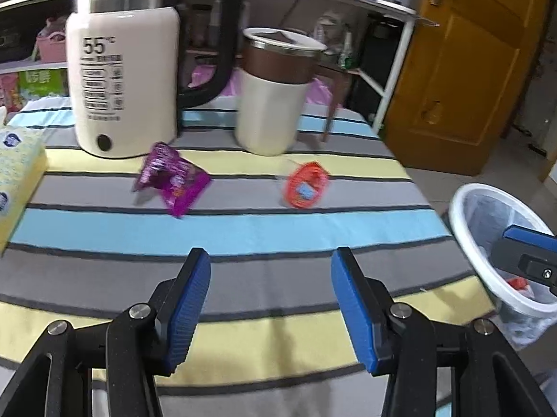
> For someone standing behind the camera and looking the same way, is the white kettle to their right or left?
Left
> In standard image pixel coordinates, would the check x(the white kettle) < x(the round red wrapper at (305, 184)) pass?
Yes
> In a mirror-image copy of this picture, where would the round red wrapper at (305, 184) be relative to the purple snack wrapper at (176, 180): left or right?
Left
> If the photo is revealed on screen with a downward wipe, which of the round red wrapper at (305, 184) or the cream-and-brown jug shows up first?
The cream-and-brown jug
